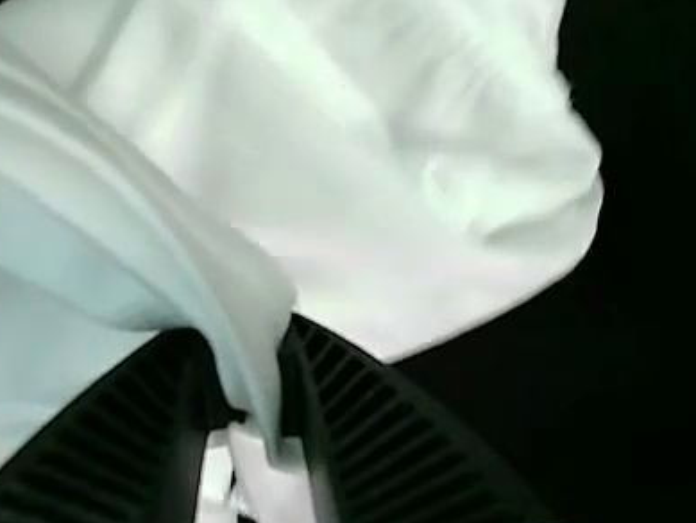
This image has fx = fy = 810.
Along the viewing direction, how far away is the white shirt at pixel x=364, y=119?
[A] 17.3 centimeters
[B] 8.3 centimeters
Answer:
A
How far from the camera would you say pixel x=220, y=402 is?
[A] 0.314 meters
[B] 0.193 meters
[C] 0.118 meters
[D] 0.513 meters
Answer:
C
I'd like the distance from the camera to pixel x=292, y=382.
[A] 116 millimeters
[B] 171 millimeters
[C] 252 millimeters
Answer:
A
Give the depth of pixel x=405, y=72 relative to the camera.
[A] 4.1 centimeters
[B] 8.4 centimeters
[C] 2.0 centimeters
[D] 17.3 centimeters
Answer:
D
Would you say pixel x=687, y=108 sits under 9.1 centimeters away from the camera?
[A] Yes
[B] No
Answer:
B
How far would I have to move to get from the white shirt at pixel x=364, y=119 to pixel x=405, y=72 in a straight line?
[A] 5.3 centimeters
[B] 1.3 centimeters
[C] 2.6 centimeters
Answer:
B
